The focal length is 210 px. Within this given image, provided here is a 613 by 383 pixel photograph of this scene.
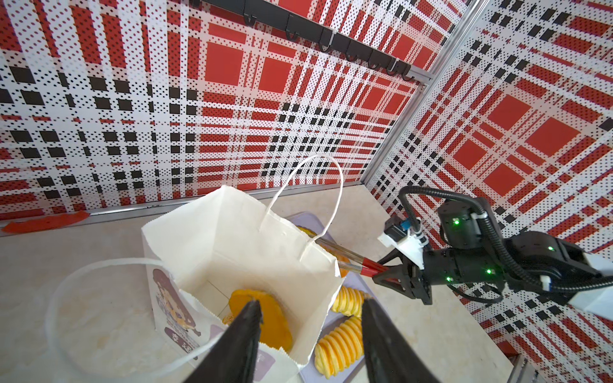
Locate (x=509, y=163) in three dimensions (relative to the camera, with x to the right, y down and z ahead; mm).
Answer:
(578, -69, 627)

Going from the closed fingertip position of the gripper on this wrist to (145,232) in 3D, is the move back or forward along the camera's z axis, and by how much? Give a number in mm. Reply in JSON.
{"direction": "forward", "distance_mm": 127}

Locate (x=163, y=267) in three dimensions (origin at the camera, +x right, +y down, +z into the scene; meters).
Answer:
(-0.143, 0.071, 0.208)

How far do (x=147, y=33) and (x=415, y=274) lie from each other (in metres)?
0.581

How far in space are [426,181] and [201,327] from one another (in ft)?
2.718

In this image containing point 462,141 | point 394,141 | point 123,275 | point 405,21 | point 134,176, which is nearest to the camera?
point 123,275

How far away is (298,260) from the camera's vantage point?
326mm

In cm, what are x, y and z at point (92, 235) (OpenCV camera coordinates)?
(-45.5, 9.0, 44.8)

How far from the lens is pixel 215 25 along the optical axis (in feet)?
1.256

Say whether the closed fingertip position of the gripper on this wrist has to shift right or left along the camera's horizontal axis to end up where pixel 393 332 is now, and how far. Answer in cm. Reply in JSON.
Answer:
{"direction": "right", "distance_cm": 2.9}

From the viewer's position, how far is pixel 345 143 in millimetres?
817

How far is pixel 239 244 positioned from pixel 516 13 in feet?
2.937

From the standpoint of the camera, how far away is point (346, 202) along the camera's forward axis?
2.757 ft

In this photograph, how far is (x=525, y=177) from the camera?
0.604 m

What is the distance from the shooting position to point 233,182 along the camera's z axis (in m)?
0.687

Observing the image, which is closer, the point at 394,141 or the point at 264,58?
the point at 264,58

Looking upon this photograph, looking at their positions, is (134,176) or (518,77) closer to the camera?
(134,176)

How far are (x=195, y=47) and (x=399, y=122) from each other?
2.402ft

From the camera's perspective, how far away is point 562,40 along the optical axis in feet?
1.731

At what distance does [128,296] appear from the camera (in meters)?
0.400

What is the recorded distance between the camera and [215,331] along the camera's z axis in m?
0.214

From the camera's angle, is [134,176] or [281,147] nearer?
[134,176]

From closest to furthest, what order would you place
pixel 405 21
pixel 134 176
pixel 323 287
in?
pixel 323 287 < pixel 134 176 < pixel 405 21

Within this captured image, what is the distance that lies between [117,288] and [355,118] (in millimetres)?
742

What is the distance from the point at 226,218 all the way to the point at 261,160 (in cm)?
35.0

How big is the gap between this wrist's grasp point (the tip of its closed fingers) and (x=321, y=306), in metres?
0.219

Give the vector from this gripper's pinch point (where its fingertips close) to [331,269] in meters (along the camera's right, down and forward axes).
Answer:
(0.029, 0.050, 0.198)
